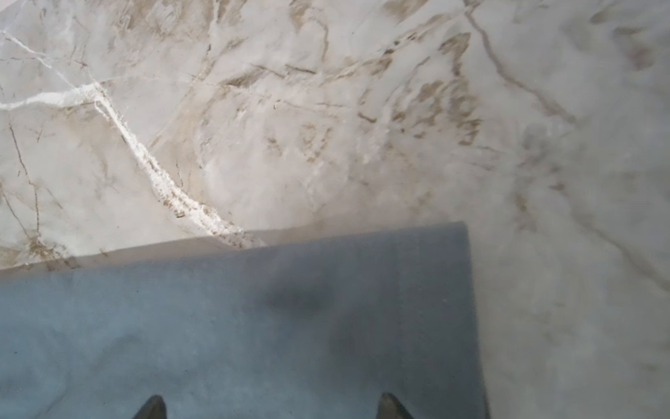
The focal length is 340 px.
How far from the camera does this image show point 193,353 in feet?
0.45

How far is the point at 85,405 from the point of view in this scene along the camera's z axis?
143 mm

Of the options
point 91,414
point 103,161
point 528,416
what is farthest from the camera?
point 103,161

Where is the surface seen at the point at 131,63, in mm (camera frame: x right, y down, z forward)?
(-125, -84, 190)

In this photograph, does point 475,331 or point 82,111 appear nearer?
point 475,331

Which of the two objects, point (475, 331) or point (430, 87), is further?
point (430, 87)

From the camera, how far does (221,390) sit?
0.13 meters

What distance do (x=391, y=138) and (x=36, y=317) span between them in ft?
0.69

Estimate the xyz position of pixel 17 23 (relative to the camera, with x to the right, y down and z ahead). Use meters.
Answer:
(-0.253, -0.140, 0.230)

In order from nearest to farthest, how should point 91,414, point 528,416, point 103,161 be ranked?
1. point 528,416
2. point 91,414
3. point 103,161

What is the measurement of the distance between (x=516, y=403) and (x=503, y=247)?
0.154ft

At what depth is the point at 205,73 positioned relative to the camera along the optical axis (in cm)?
17.5

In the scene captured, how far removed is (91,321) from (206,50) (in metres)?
0.15

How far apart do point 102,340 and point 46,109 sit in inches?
6.31

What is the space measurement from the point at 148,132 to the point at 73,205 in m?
0.07

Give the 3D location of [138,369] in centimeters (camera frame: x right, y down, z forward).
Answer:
(-9.3, 7.1, 14.3)

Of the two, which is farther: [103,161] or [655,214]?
[103,161]

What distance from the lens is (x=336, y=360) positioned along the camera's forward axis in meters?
0.13

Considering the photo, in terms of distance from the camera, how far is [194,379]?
13.6 centimetres

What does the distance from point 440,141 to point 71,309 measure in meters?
0.20

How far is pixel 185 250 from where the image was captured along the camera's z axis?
15.6 centimetres

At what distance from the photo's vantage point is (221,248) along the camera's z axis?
0.499ft

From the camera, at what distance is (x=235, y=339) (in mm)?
135
